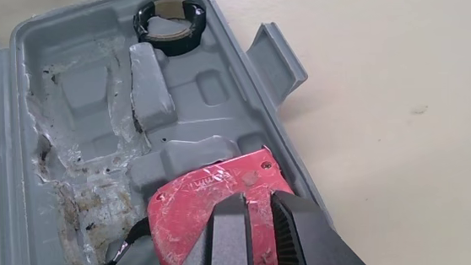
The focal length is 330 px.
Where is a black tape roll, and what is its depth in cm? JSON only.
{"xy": [179, 43], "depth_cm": 19.9}
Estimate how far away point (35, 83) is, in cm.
19.6
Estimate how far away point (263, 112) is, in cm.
17.2
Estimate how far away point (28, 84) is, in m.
0.18
